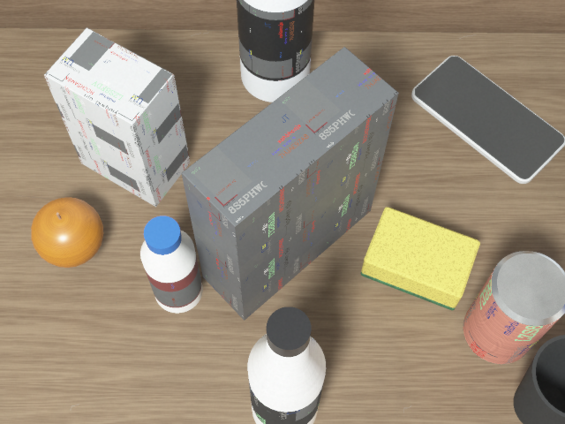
If I'm looking through this camera, how far away is the sponge seen at [420, 258] (inches)? Leave out the unit.
Answer: 31.1
Quick one: depth of the bottle seen at [171, 265] (inches)? Leave out the unit.
Answer: 28.0
Please tell me the depth of the spot at [207, 26] as seen from the camera. I need it in inches. Leave out the unit.
Answer: 75.6
Calculate the distance from the sponge seen at [420, 258] to the spot at [73, 99]. I need it in inches. Leave out the unit.
Answer: 13.7
Would you say the can seen at [516, 306] sits under 10 inches away from the camera? Yes or no?
Answer: no
Need to know how much deeper the spot at [73, 99] is than the box seen at [290, 181]. I need it in inches. Leave out the unit.
Answer: 4.5
How far away does the spot at [509, 176] sit from the point where this was shot (inches)? Leave out the unit.
Answer: 34.3
